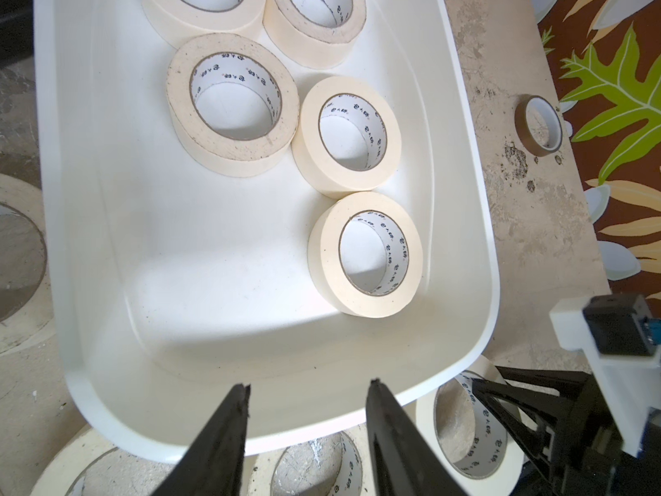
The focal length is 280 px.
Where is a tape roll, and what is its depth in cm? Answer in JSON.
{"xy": [220, 57], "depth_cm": 25.4}
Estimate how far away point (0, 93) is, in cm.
22.2
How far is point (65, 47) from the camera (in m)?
0.17
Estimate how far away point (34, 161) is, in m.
0.22
